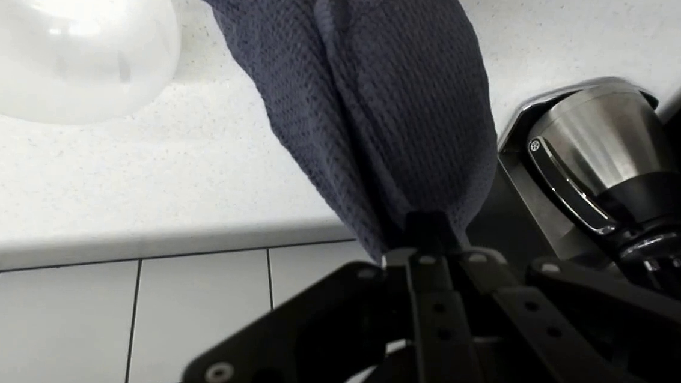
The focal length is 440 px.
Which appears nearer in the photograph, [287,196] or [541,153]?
[541,153]

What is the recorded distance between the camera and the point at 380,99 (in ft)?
0.50

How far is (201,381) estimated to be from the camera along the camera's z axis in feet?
0.27

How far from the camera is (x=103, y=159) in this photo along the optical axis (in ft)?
1.74

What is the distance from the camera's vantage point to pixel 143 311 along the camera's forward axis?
0.66 metres

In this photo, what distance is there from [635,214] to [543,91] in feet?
0.62

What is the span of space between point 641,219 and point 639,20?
0.23m

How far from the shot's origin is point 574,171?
49.2 cm

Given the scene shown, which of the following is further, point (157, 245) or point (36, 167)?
point (157, 245)

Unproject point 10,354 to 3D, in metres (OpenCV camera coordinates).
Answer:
(-0.450, 0.223, 0.606)

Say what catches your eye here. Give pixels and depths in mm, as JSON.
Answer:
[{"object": "pinched cloth", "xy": [404, 103], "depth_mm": 154}]

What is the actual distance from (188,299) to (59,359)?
0.588ft

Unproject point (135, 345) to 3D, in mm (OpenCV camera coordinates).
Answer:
(-291, 219, 628)

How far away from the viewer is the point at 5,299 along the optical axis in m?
0.65

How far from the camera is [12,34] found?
371 millimetres

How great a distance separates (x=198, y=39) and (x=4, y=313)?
518mm

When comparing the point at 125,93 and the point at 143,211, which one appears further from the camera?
the point at 143,211

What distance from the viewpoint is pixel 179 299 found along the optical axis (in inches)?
26.60
